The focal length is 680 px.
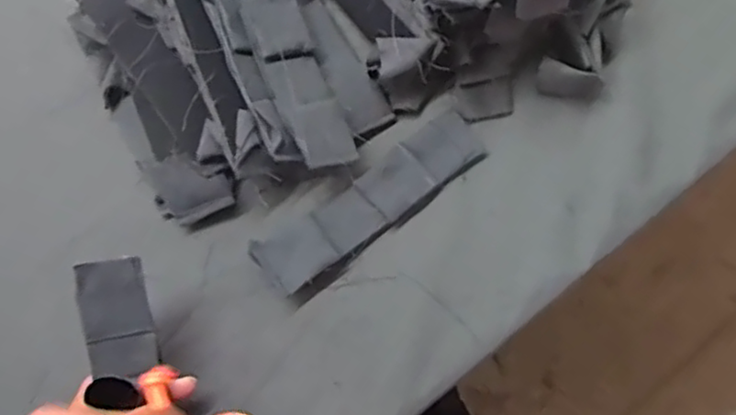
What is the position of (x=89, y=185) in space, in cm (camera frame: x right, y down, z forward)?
(-22.8, -1.8, 55.6)

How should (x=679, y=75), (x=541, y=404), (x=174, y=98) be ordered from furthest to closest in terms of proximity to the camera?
(x=541, y=404), (x=679, y=75), (x=174, y=98)

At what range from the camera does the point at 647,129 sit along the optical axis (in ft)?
1.851

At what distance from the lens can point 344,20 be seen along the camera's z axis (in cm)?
58.8

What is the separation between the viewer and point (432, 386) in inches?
20.50

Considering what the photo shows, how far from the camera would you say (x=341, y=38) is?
22.91 inches

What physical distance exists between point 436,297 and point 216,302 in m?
0.174

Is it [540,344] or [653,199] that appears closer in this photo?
[653,199]

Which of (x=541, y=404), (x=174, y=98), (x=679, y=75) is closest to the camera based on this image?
(x=174, y=98)

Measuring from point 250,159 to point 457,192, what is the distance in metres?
0.167

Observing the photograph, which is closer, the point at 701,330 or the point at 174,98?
the point at 174,98

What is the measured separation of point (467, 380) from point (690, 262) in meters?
0.518

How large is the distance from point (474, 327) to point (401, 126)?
0.174 metres

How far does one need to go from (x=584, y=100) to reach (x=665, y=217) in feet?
3.166

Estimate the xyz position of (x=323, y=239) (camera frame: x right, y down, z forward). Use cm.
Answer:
(-3.4, 2.4, 51.9)

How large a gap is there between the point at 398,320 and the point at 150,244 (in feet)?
0.680

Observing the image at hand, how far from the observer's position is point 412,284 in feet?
1.770

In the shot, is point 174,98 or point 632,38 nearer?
point 174,98

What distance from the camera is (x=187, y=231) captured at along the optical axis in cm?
54.7

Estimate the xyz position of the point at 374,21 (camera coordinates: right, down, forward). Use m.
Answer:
(0.006, -0.153, 0.559)

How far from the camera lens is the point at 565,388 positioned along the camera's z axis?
1.315 metres

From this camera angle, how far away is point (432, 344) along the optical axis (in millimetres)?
529

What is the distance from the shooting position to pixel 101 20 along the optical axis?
541 millimetres
